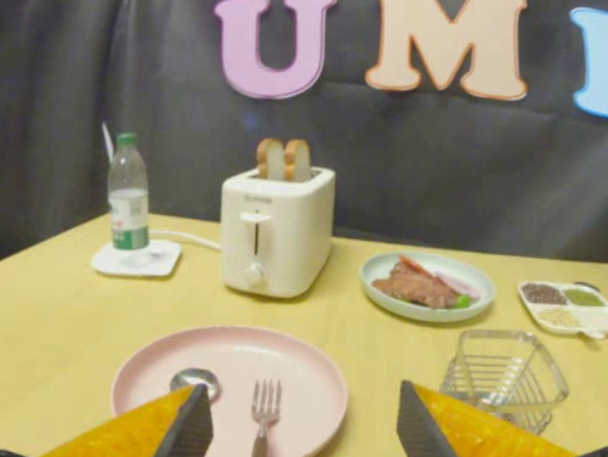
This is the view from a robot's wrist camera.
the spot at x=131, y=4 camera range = 79.3 centimetres
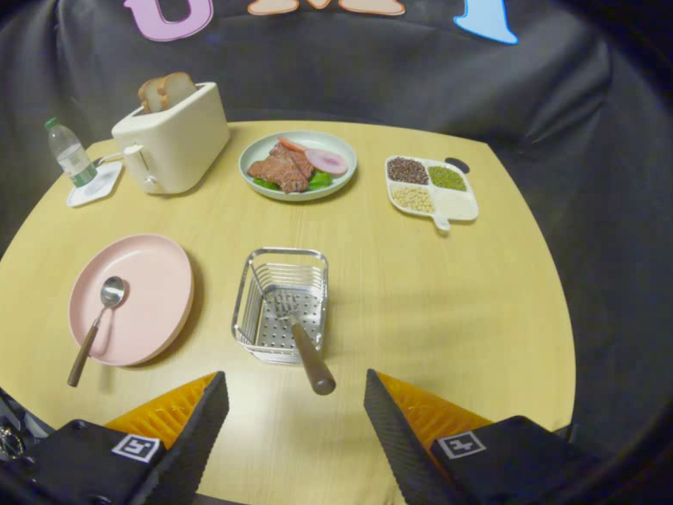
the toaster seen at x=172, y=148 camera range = 36.5 centimetres
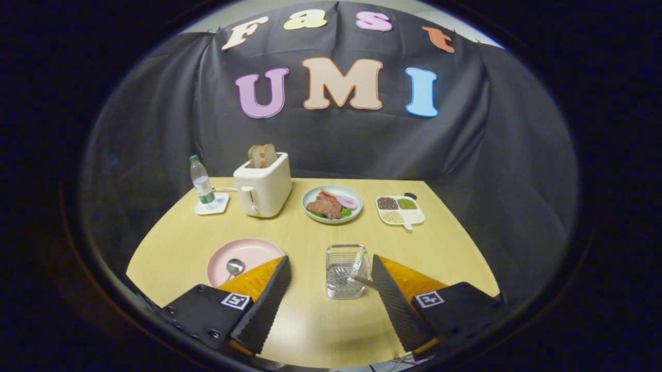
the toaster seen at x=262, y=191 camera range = 45.7 centimetres
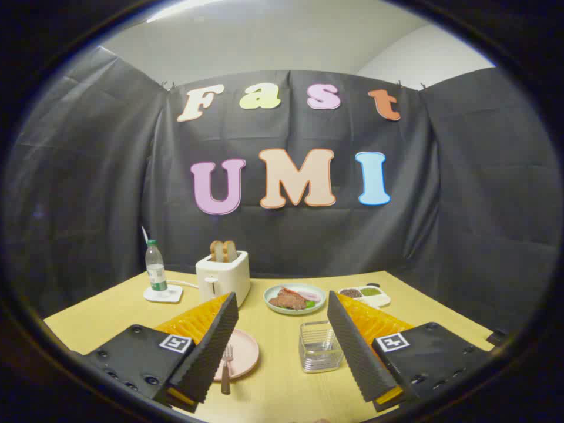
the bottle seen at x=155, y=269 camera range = 51.0 centimetres
